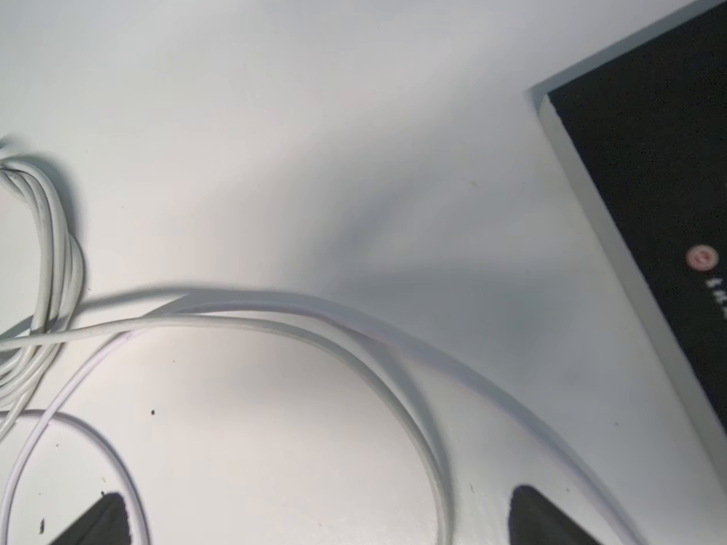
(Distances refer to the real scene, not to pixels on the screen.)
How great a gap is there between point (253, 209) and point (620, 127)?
0.134m

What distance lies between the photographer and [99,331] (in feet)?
0.545

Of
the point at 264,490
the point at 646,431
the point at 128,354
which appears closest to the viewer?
the point at 646,431

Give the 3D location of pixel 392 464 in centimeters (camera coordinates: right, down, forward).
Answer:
(1.0, 6.6, 14.4)

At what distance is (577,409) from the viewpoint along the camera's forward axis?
0.442 feet

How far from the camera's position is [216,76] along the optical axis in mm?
186

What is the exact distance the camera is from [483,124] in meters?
0.154

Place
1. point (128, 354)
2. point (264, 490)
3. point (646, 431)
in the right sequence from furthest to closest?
point (128, 354) > point (264, 490) > point (646, 431)

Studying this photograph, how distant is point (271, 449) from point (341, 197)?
10.1 cm

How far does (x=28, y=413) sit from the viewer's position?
0.616 feet

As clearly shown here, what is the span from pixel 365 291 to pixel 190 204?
0.095 m

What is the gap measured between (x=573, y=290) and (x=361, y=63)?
116 millimetres

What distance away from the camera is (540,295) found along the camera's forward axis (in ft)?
0.465

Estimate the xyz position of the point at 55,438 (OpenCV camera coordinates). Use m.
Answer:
(-0.161, 0.081, 0.181)

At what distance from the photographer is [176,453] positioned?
0.164 metres

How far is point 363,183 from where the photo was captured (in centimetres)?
16.1

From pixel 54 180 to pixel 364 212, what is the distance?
184 mm

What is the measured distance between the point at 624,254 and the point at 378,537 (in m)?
0.120

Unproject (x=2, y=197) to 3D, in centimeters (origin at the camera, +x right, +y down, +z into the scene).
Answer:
(-22.1, -4.3, 21.0)

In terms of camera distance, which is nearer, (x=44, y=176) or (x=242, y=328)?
(x=242, y=328)

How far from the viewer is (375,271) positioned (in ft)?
0.508

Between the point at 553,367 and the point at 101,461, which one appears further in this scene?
the point at 101,461

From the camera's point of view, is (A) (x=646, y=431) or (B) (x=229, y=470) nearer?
(A) (x=646, y=431)
